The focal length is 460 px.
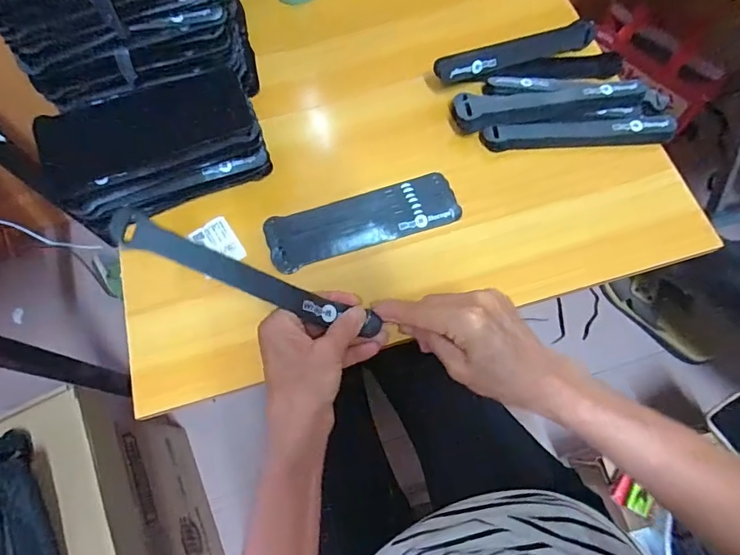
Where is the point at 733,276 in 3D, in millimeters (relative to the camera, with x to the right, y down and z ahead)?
(502, -1, 649)

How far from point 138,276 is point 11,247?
0.739m

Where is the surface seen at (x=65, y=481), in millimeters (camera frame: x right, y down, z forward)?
(-365, 245, 541)

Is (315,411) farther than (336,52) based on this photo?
No

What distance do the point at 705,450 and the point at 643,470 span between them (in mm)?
42

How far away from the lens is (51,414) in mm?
566

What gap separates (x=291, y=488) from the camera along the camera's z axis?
0.280 m

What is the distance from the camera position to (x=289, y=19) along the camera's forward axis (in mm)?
641

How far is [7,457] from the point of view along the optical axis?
534 millimetres

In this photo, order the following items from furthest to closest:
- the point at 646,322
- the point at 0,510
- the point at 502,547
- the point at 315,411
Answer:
the point at 646,322 → the point at 0,510 → the point at 502,547 → the point at 315,411

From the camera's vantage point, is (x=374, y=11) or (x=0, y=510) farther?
(x=374, y=11)

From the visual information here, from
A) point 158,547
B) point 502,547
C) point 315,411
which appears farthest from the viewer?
point 158,547

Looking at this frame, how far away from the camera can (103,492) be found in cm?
54.4

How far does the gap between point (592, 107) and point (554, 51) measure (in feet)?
0.372

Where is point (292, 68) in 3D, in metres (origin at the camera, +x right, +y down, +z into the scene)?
(-0.115, -0.306, 0.672)

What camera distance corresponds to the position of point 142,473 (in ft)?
2.205

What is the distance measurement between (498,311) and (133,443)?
24.26 inches

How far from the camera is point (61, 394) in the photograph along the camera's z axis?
1.876 feet

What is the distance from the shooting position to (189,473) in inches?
32.30

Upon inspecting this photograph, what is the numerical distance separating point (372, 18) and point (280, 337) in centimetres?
55.9

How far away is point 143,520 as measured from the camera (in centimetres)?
62.2

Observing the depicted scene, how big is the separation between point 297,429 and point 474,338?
12.8 centimetres

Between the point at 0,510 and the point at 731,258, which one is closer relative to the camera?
the point at 0,510
